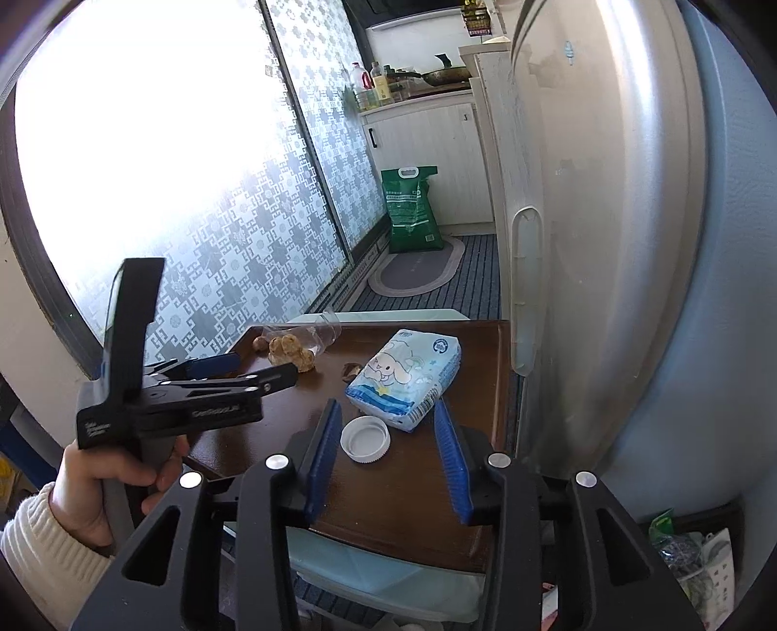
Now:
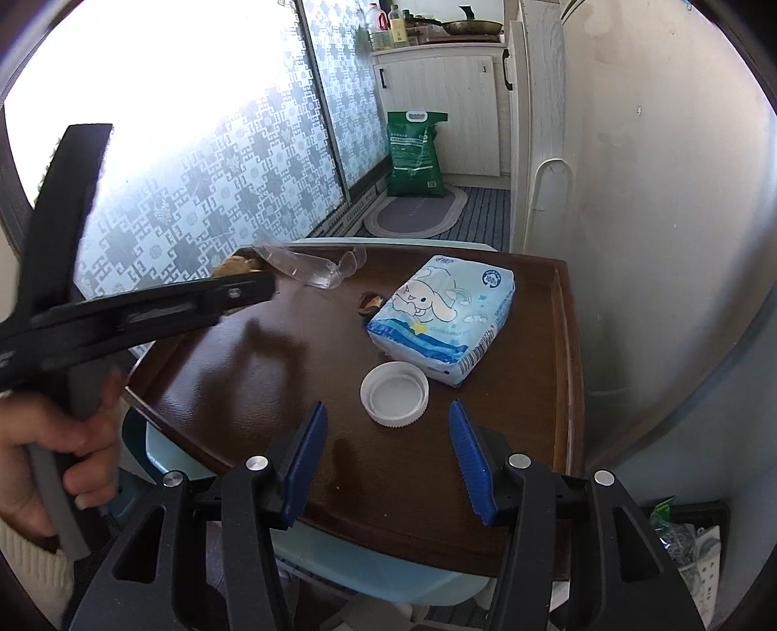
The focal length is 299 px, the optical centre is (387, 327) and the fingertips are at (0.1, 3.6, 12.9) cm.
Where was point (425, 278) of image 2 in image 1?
[389, 351]
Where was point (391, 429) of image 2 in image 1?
[364, 464]
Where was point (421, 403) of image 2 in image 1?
[384, 444]
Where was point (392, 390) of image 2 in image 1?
[364, 436]
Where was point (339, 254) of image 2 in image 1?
[322, 332]
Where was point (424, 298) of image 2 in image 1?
[388, 367]
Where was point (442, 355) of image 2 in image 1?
[396, 409]
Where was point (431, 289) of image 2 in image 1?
[394, 358]
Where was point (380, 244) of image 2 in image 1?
[354, 323]
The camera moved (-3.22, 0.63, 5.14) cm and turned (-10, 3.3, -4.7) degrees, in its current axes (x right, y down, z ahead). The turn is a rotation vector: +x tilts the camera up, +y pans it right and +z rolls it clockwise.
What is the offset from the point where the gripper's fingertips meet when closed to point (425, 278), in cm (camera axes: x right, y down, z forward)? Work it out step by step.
Same point in image 1: (389, 351)
Lens distortion: small
Without the rotation = (389, 351) rotated by (10, -3.3, 4.7) degrees = (372, 298)
Shift in x = 372 - 425 = -53 px
Pixels from centre = 372 - 387 = -15 px
Depth = (focal length * move right - pixels from centre * move ahead) / shift = (299 * (-3.22) - (-15) * 5.14) / (-53) = (-962.78 - (-77.1)) / (-53) = -885.68 / (-53) = 16.7 cm
Right of the camera = (x - centre x) * depth / focal length = (425 - 387) * 16.7 / 299 = 2.1 cm
Down from the camera = (y - centre y) * depth / focal length = (278 - 327) * 16.7 / 299 = -2.7 cm
From the fingertips = (right, down, depth) - fingertips = (2.1, -2.7, 16.7) - (0.1, 3.6, 12.9) = (2.0, -6.3, 3.8) cm
If I closed now, would that point be between the fingertips? no
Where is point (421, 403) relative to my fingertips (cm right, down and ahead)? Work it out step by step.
Same point in image 1: (384, 444)
Lens distortion: small
Without the rotation = (384, 444) rotated by (10, -3.3, 4.7) degrees = (360, 386)
Shift in x = 360 - 421 = -61 px
Pixels from centre = 360 - 387 = -27 px
Depth = (focal length * move right - pixels from centre * move ahead) / shift = (299 * (-3.22) - (-27) * 5.14) / (-61) = (-962.78 - (-138.78)) / (-61) = -824 / (-61) = 13.5 cm
Right of the camera = (x - centre x) * depth / focal length = (421 - 387) * 13.5 / 299 = 1.5 cm
Down from the camera = (y - centre y) * depth / focal length = (403 - 327) * 13.5 / 299 = 3.4 cm
From the fingertips = (right, down, depth) - fingertips = (1.5, 3.4, 13.5) - (0.1, 3.6, 12.9) = (1.4, -0.2, 0.6) cm
If I closed now, would that point be between the fingertips? maybe
